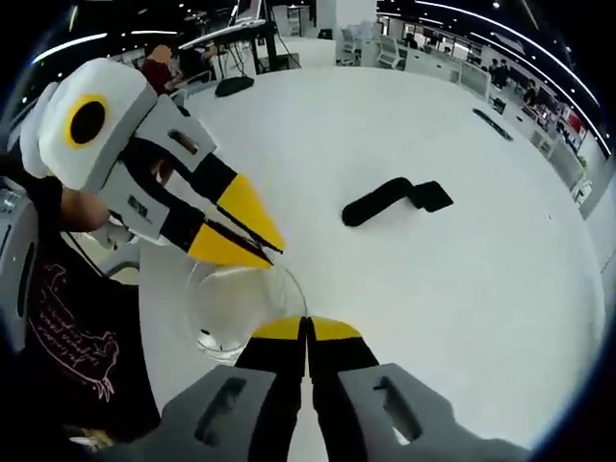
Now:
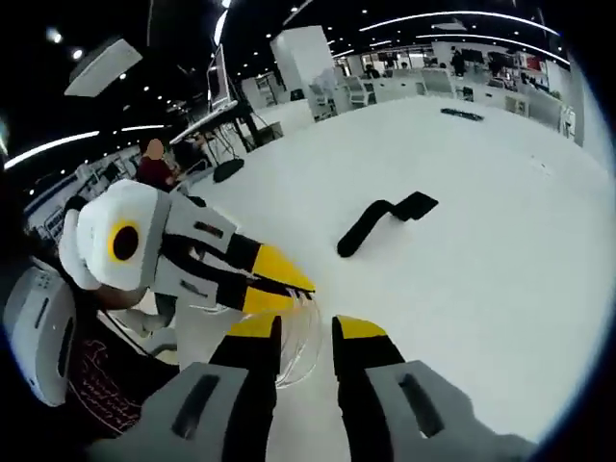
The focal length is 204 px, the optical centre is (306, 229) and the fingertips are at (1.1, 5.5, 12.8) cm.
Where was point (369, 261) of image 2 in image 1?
[372, 237]
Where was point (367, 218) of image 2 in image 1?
[383, 192]
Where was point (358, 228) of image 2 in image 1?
[371, 199]
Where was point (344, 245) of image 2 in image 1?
[350, 213]
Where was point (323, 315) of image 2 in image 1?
[298, 282]
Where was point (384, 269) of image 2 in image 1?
[386, 252]
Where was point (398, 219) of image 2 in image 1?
[413, 205]
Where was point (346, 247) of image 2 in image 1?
[353, 216]
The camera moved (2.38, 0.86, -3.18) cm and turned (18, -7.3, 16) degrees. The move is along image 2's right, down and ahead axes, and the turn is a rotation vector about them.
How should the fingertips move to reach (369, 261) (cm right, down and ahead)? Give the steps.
Same point in image 1: (372, 237)
Lens distortion: small
Corrected for the turn = (372, 237) rotated by (-18, 7.3, -16) degrees = (415, 281)
Parallax in x = 415 - 369 = 46 px
Pixels from centre = 415 - 306 = 109 px
Depth = (focal length * move right - pixels from centre * move ahead) / parallax = (204 * 2.38 - 109 * (-3.18)) / 46 = (485.52 - (-346.62)) / 46 = 832.14 / 46 = 18.1 cm
Right of the camera: about 5.8 cm
Down from the camera: about 2.9 cm
Offset = (right, down, depth) - fingertips = (5.8, 2.9, 18.1) - (1.1, 5.5, 12.8) = (4.7, -2.6, 5.3) cm
Between the fingers? no
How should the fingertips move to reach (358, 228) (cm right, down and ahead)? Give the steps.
Same point in image 1: (371, 199)
Lens distortion: small
Corrected for the turn = (371, 199) rotated by (-18, 7.3, -16) degrees = (398, 242)
Parallax in x = 398 - 358 = 40 px
Pixels from centre = 398 - 306 = 92 px
Depth = (focal length * move right - pixels from centre * move ahead) / parallax = (204 * 2.38 - 92 * (-3.18)) / 40 = (485.52 - (-292.56)) / 40 = 778.08 / 40 = 19.5 cm
Right of the camera = (x - centre x) * depth / focal length = (358 - 306) * 19.5 / 204 = 5.0 cm
Down from the camera = (y - centre y) * depth / focal length = (228 - 229) * 19.5 / 204 = -0.1 cm
Offset = (right, down, depth) - fingertips = (5.0, -0.1, 19.5) - (1.1, 5.5, 12.8) = (3.9, -5.6, 6.7) cm
Between the fingers? no
